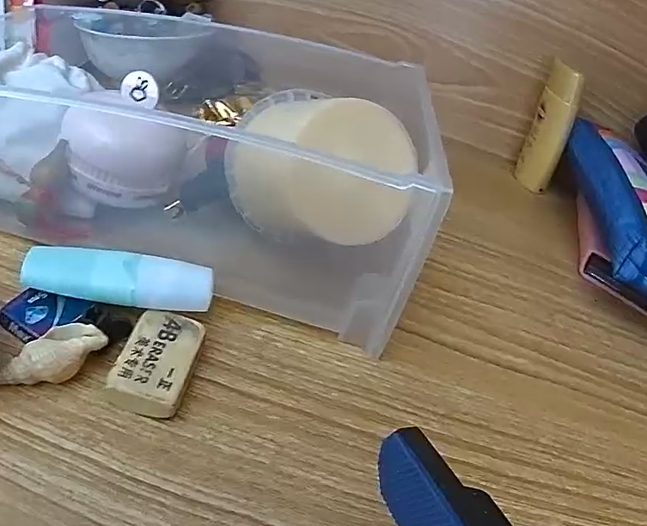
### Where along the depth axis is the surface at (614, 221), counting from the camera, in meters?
0.273 meters

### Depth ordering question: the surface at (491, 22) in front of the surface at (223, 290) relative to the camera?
no

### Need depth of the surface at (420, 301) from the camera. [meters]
0.248 meters

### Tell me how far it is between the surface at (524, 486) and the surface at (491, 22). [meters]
0.336 meters

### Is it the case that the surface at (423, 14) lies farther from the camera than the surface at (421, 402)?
yes

